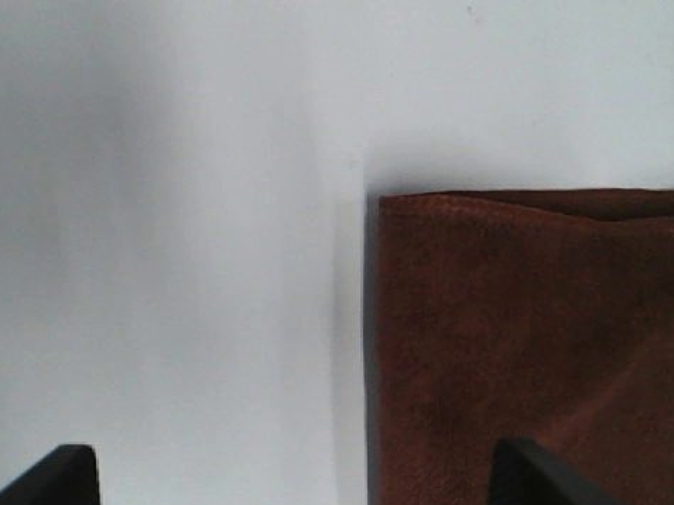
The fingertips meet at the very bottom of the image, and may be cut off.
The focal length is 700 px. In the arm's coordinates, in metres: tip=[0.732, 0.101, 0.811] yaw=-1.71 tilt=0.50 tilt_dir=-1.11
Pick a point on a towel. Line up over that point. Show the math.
Towel: pixel (572, 321)
Going straight down, the gripper lands at: (162, 392)
Gap right in the image: about 0.146 m
Gap up in the image: about 0.016 m
Image right, in the arm's axes = (cos(yaw), sin(yaw)) = (cos(-1.71), sin(-1.71)) = (-0.139, -0.990)
Image up, in the arm's axes = (-sin(yaw), cos(yaw)) = (0.990, -0.139)
Move = gap right * image right + gap up * image up = 0.146 * (-0.139, -0.990) + 0.016 * (0.990, -0.139) = (-0.004, -0.147) m
New position = tip + move = (0.732, 0.101) + (-0.004, -0.147) = (0.728, -0.046) m
Distance to move = sqrt((-0.004)^2 + (-0.147)^2) = 0.147 m
Lined up before moving (within 0.02 m)? 0.147 >= 0.02, so no
